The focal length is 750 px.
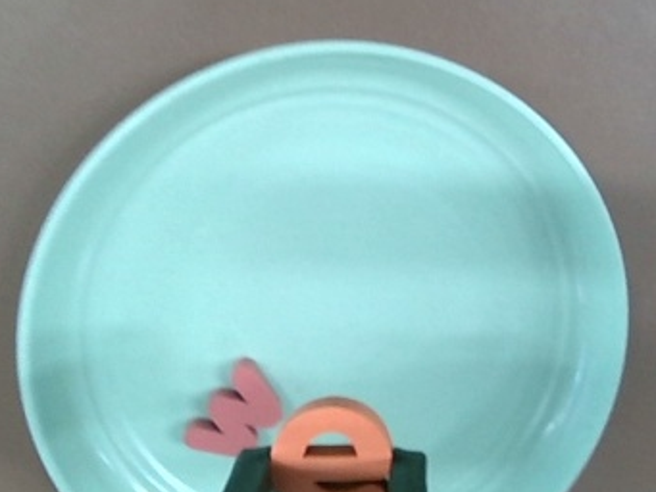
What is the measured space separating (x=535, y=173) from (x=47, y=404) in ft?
0.567

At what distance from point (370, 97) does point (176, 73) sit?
6.3 centimetres

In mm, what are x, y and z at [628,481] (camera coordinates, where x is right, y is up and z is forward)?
(122, -96, 295)

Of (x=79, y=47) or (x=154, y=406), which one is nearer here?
(x=79, y=47)

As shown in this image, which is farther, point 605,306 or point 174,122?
point 605,306

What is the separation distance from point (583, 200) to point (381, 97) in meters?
0.075

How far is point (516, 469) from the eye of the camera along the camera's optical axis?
10.74 inches

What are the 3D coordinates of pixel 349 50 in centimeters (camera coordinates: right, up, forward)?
(0.7, 5.8, 22.0)

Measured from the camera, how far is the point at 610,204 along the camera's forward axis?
10.56 inches

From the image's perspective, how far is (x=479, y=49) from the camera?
25.1cm

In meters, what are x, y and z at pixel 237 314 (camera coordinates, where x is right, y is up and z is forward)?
(-0.030, -0.023, 0.259)

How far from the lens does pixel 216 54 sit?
0.243 metres

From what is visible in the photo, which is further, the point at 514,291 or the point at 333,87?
the point at 514,291

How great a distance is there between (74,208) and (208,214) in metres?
0.043

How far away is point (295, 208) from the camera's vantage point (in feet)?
0.827

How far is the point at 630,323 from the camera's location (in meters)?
0.280

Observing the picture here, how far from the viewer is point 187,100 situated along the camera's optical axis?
222mm

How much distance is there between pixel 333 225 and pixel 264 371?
57mm

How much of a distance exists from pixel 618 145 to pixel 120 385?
0.638 feet

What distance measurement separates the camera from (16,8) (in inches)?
9.19

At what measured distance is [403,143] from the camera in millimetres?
248
